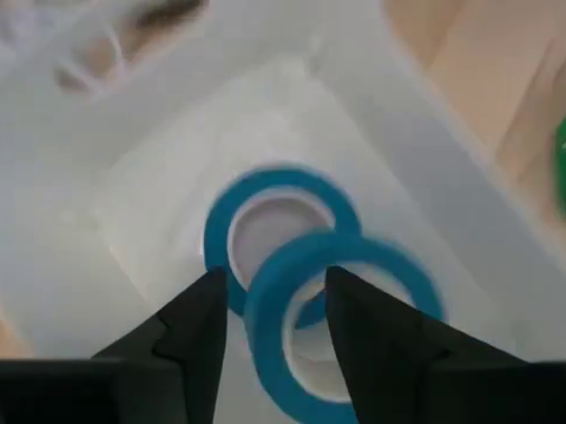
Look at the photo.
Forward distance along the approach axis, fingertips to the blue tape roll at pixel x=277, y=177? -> 4.5 centimeters
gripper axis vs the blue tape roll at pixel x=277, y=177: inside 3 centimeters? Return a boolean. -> true
